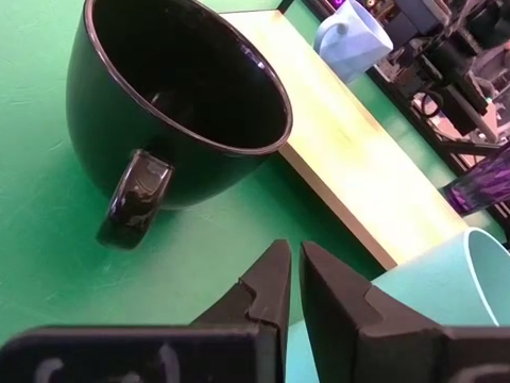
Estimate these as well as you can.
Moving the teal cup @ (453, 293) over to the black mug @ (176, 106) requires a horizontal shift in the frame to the left.
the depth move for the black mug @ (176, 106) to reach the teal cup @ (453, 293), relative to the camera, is closer
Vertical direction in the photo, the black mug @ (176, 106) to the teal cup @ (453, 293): down.
